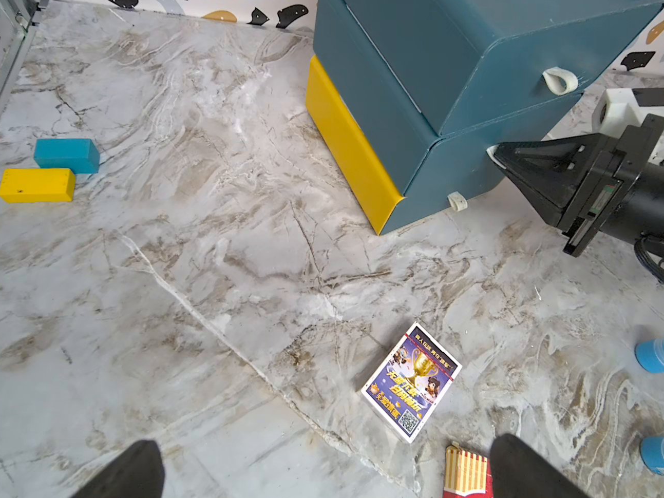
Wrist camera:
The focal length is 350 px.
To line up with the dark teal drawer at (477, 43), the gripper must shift right.
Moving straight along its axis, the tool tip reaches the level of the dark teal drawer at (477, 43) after 17.7 centimetres.
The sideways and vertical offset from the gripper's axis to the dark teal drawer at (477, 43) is 9.2 centimetres right and 10.1 centimetres up.
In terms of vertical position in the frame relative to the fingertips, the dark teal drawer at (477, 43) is further up.
